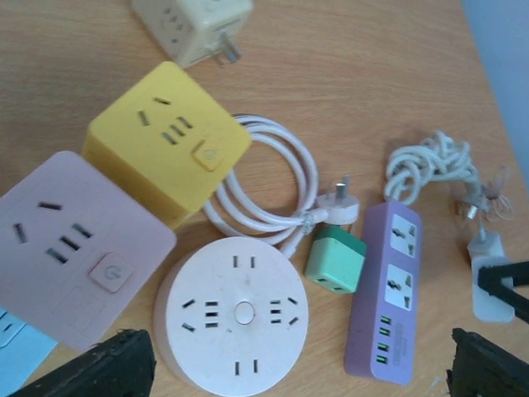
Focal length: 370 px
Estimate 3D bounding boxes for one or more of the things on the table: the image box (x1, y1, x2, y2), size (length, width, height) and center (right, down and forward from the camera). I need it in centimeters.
- green cube plug adapter: [304, 226, 366, 294], [4.6, 4.3, 2.8], [5.5, 5.2, 29.8] cm

